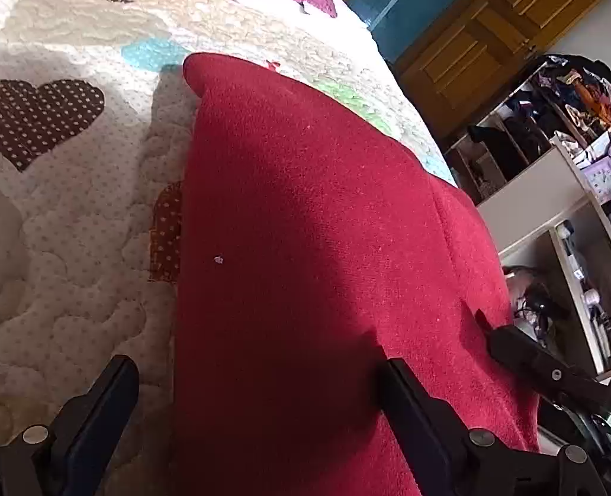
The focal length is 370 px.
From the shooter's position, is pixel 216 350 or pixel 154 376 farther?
pixel 154 376

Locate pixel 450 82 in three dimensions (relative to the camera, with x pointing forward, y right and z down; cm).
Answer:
(234.7, 109.0, -121.3)

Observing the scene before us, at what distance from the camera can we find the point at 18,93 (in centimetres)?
13.7

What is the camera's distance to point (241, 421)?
0.089m

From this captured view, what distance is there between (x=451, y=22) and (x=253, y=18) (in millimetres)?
2879

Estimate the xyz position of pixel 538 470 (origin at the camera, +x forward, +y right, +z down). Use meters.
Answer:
(0.059, 0.056, 0.048)

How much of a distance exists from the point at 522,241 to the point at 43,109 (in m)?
1.585

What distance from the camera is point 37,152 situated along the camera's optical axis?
0.131m

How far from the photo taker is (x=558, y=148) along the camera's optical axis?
1245 millimetres

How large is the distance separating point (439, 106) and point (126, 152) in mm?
2677

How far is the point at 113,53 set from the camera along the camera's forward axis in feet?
0.618

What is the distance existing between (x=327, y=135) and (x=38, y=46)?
0.191m

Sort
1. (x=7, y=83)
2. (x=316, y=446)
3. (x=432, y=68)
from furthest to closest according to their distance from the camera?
(x=432, y=68), (x=7, y=83), (x=316, y=446)

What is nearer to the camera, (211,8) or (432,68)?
(211,8)

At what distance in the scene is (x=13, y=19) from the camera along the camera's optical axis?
0.152 meters

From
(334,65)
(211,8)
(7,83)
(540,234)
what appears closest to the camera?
(7,83)

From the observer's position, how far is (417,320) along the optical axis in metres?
0.135

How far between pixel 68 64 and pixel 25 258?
13.4 cm

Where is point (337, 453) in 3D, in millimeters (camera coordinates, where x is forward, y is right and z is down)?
(94, 11, 59)

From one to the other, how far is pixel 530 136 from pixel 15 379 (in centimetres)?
212.7

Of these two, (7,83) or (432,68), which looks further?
(432,68)

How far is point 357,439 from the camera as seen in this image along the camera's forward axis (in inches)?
3.86

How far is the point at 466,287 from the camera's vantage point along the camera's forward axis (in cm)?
16.9
